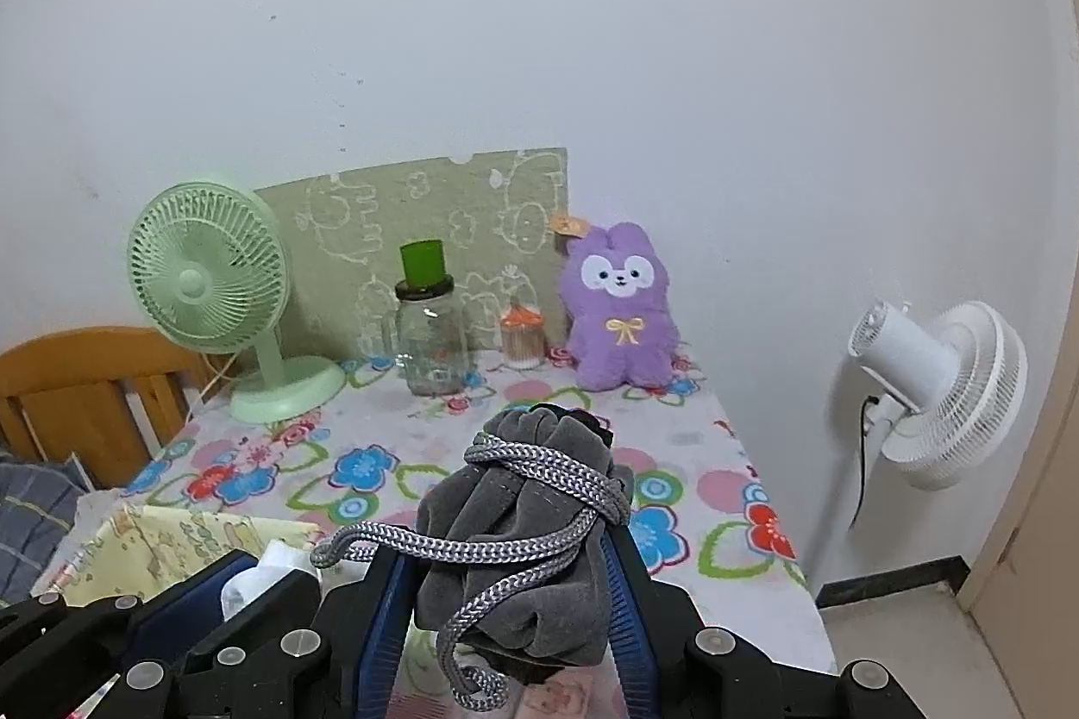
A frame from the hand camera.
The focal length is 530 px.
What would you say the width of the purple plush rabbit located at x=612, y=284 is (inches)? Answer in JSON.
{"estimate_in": 4.8}
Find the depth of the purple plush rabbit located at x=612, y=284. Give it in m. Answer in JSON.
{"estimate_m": 0.625}
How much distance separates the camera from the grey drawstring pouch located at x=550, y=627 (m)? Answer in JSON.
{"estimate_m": 0.098}
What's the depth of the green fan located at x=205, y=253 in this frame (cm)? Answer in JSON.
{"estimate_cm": 49.8}
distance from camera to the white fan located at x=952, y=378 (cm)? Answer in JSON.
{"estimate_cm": 53.2}
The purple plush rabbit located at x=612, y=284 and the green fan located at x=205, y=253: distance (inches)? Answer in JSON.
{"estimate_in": 18.7}
